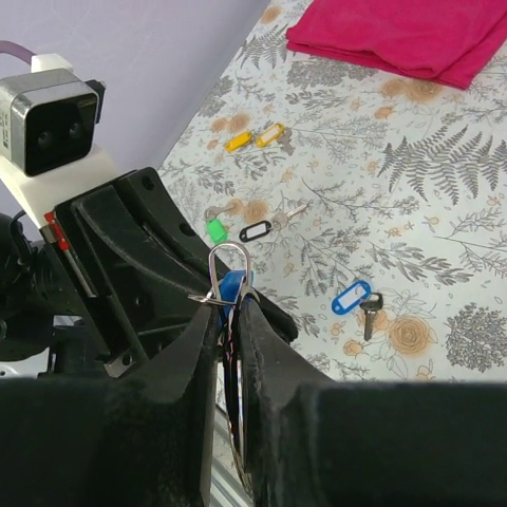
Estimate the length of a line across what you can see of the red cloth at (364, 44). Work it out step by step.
True size ≈ 30.4 cm
Edges: (287, 44), (501, 44)
Apparent size = 501 - 287 = 214 px
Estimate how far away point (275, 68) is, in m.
0.673
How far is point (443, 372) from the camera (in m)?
0.380
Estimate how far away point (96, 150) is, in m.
0.232
